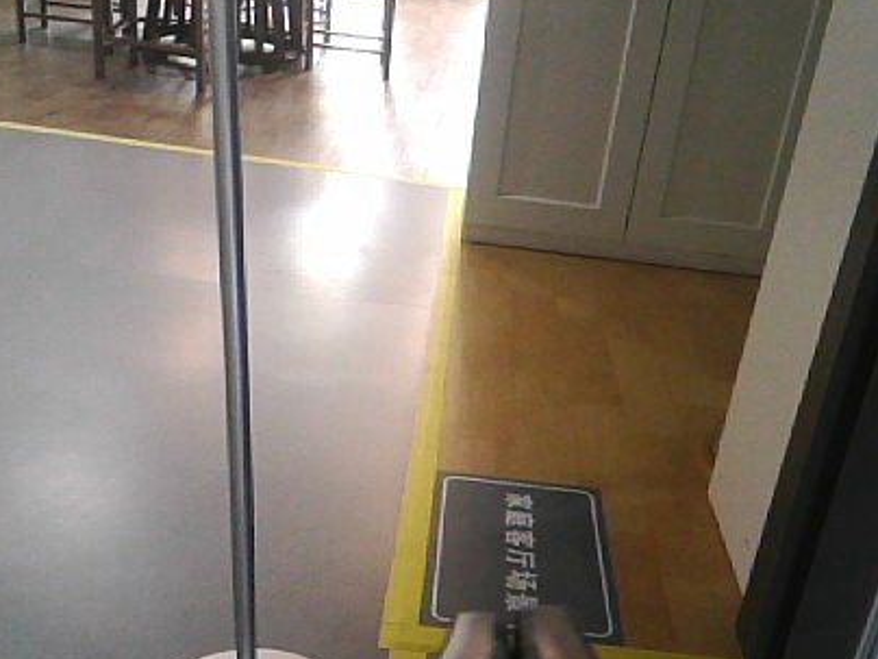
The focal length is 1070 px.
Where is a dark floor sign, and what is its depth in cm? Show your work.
Pixel: (516, 546)
Opposite edges: (431, 547), (609, 565)
Apparent size = sqrt((609 - 431)^2 + (565 - 547)^2) = 179 px
True size: about 29.6 cm
Depth = focal length * true size / apparent size = 1070 * 29.6 / 179 = 176.9 cm
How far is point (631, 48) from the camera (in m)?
2.900
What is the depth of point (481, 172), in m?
3.095
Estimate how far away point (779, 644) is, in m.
0.566
